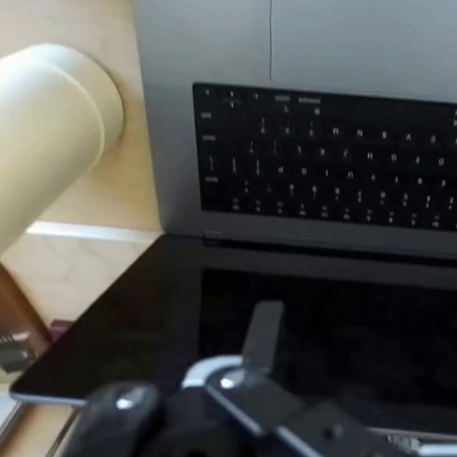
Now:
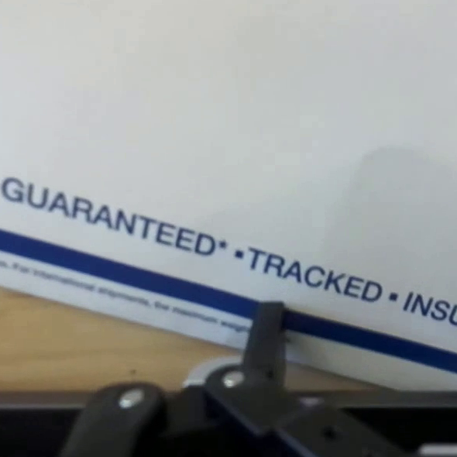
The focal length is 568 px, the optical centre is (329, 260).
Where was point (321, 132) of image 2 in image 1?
out of view
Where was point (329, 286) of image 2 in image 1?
out of view
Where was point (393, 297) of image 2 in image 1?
out of view
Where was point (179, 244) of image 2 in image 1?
out of view
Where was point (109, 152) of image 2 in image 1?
out of view
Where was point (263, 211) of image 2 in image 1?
out of view
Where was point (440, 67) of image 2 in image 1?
out of view
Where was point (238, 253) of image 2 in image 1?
out of view
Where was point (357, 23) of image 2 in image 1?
out of view
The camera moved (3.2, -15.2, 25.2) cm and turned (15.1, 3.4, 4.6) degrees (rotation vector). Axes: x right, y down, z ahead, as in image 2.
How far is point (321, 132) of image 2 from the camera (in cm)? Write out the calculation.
Same point in image 1: out of view, so can't triangulate
Estimated depth ≈ 14.6 cm
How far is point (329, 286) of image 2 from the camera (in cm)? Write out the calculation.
Same point in image 1: out of view, so can't triangulate
Estimated depth ≈ 16.1 cm
